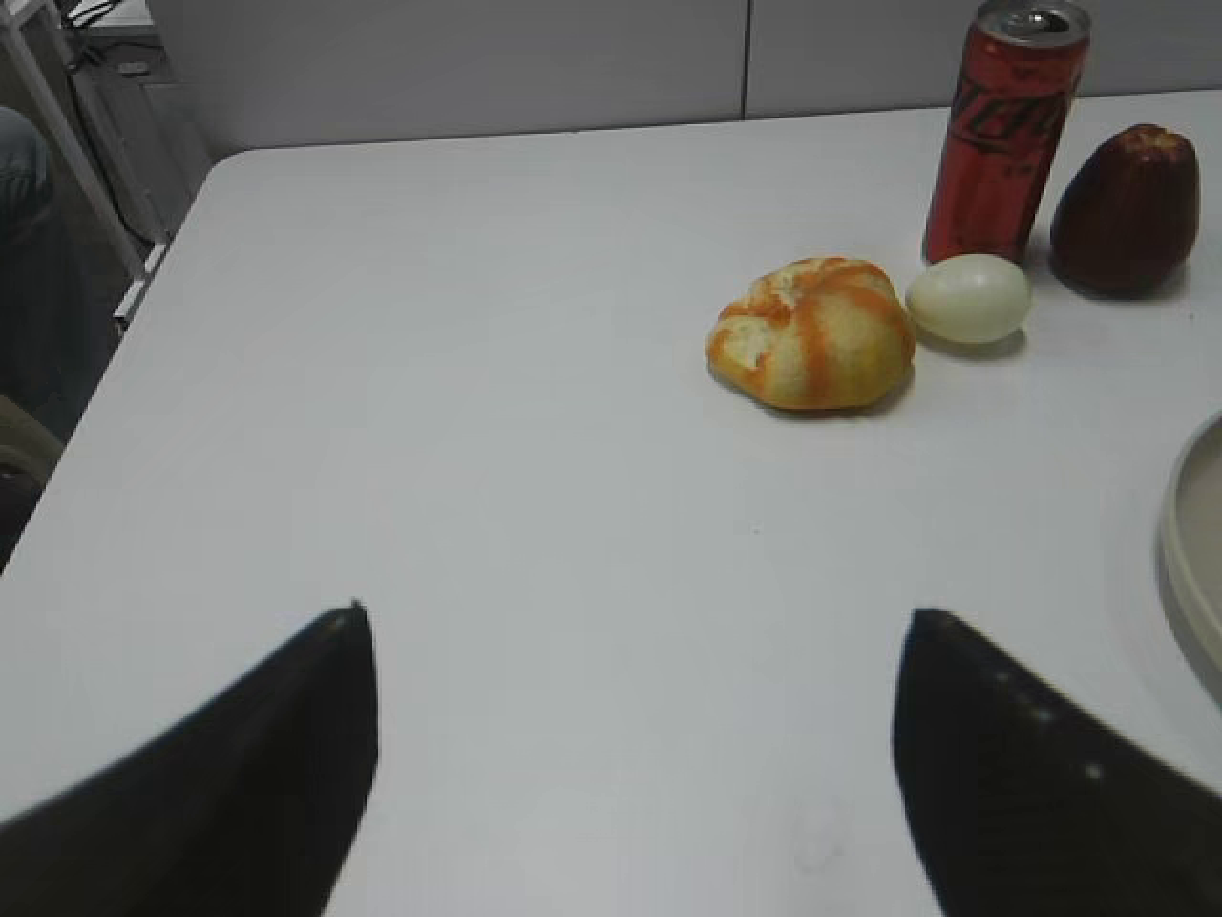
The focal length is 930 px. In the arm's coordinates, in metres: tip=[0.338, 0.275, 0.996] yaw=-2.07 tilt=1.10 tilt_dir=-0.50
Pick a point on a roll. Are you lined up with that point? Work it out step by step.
Roll: at (812, 333)
Where the gripper would land, going straight down: below the image
Gap right in the image ~ 0.091 m
Gap up in the image ~ 0.290 m
Image right, in the arm's axes = (cos(yaw), sin(yaw)) = (cos(-2.07), sin(-2.07)) = (-0.479, -0.878)
Image up, in the arm's axes = (-sin(yaw), cos(yaw)) = (0.878, -0.479)
Move = gap right * image right + gap up * image up = 0.091 * (-0.479, -0.878) + 0.290 * (0.878, -0.479) = (0.211, -0.219) m
New position = tip + move = (0.338, 0.275) + (0.211, -0.219) = (0.549, 0.056) m
Length of the move = sqrt(0.211**2 + (-0.219)**2) = 0.304 m
Lined up (within 0.02 m)? 0.304 >= 0.02, so no
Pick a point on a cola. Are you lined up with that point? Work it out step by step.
Cola: at (1007, 128)
Where the gripper would land, going straight down: below the image
Gap right in the image ~ 0.191 m
Gap up in the image ~ 0.382 m
Image right, in the arm's axes = (cos(yaw), sin(yaw)) = (cos(-2.07), sin(-2.07)) = (-0.479, -0.878)
Image up, in the arm's axes = (-sin(yaw), cos(yaw)) = (0.878, -0.479)
Move = gap right * image right + gap up * image up = 0.191 * (-0.479, -0.878) + 0.382 * (0.878, -0.479) = (0.244, -0.351) m
New position = tip + move = (0.338, 0.275) + (0.244, -0.351) = (0.582, -0.076) m
Length of the move = sqrt(0.244**2 + (-0.351)**2) = 0.427 m
Lined up (within 0.02 m)? 0.427 >= 0.02, so no
